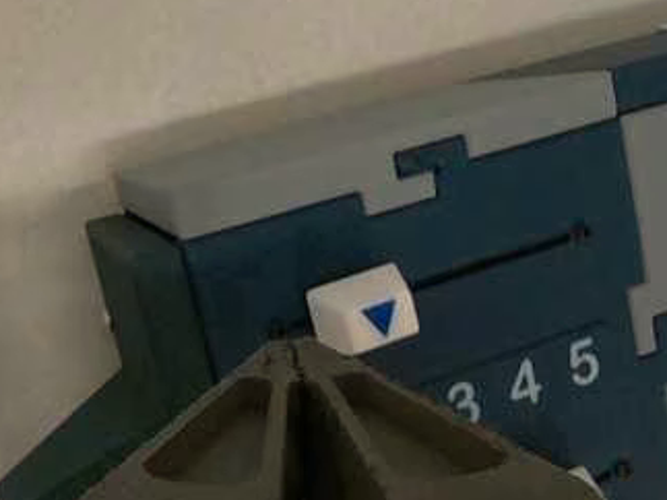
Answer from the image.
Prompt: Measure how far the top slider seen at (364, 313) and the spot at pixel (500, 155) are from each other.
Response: Taking depth into account, the top slider seen at (364, 313) and the spot at pixel (500, 155) are 4.7 cm apart.

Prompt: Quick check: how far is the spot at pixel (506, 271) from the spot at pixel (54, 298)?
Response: In the real scene, the spot at pixel (506, 271) and the spot at pixel (54, 298) are separated by 12.3 cm, point to point.

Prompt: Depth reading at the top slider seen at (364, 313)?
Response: The top slider seen at (364, 313) has a depth from the camera of 16.7 cm.

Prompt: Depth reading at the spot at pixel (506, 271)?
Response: The spot at pixel (506, 271) appears at a camera distance of 19.2 cm.

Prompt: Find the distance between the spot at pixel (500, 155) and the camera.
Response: The spot at pixel (500, 155) lies at roughly 18.8 cm from the camera.

